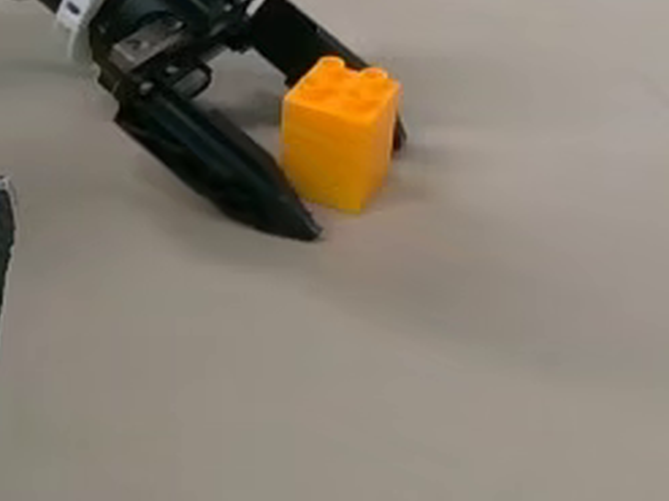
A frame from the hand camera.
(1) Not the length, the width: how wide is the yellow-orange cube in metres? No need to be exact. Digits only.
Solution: 0.04
